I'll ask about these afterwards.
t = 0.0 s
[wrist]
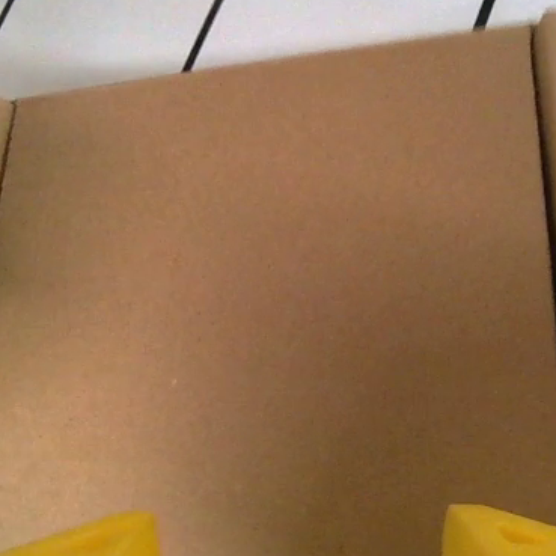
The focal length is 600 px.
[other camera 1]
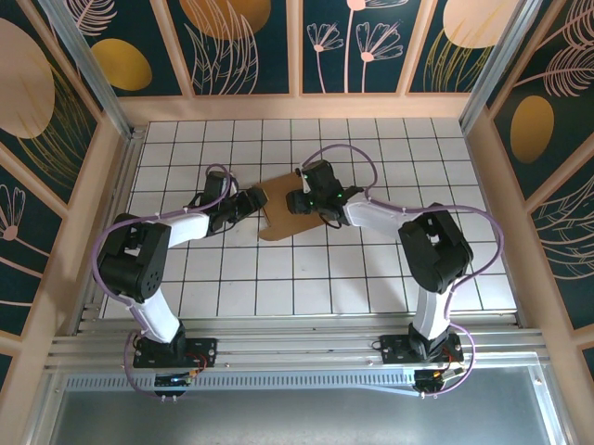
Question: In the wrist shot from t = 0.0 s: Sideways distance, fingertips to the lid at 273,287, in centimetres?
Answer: left: 0.5

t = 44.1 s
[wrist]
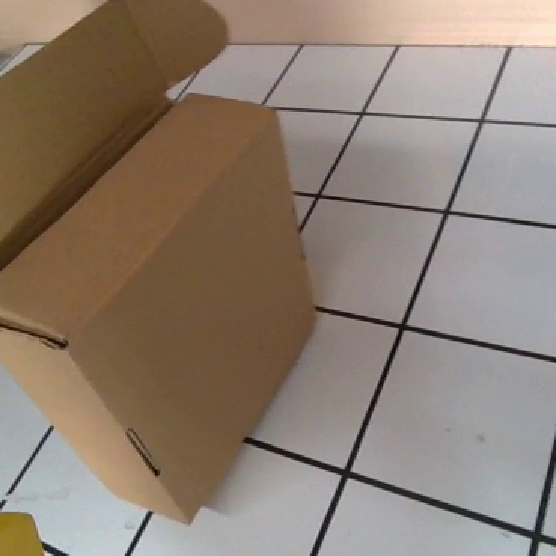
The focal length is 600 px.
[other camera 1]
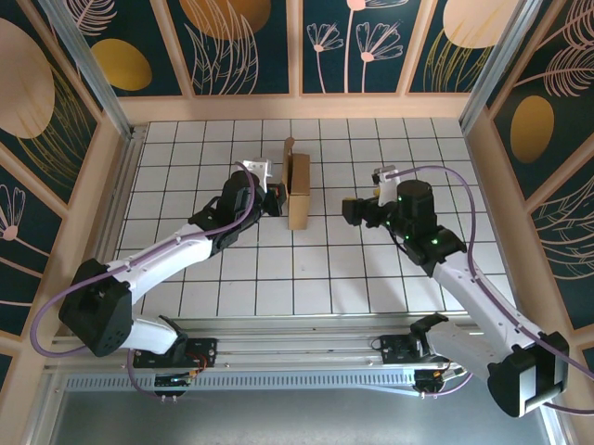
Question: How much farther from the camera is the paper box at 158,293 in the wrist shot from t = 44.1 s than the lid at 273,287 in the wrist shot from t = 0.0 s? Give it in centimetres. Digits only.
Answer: 9.5

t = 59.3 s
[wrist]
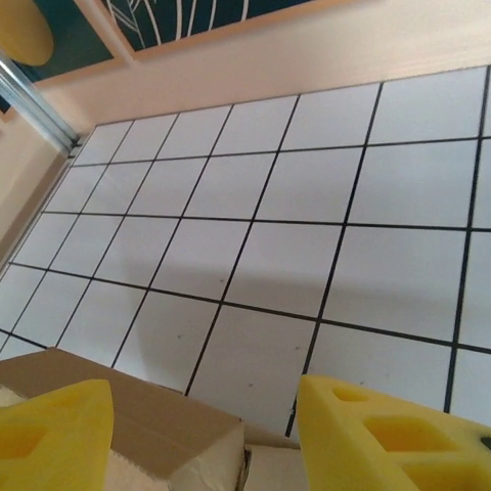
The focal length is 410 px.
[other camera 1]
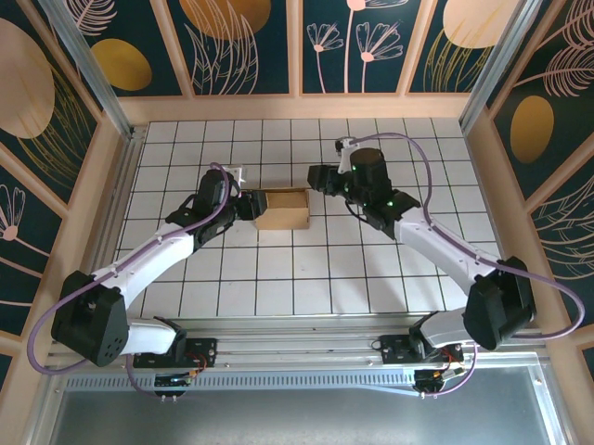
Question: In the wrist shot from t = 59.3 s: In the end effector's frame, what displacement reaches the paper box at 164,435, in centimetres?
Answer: left: 1.3 / down: 5.5 / forward: 3.4

